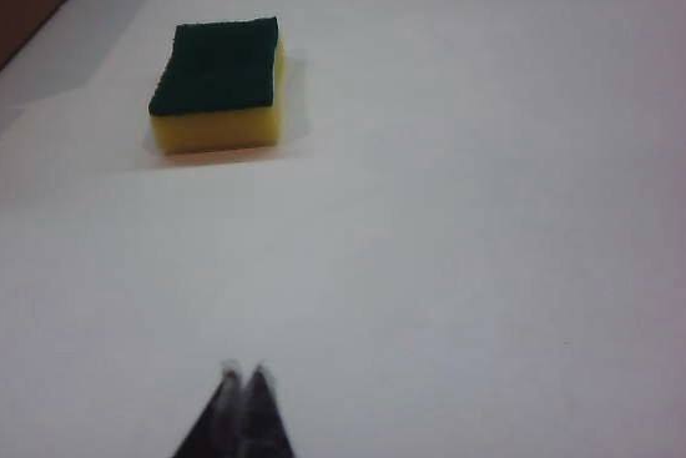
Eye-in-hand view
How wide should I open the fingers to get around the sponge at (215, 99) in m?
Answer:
0.070
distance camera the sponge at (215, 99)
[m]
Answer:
0.315
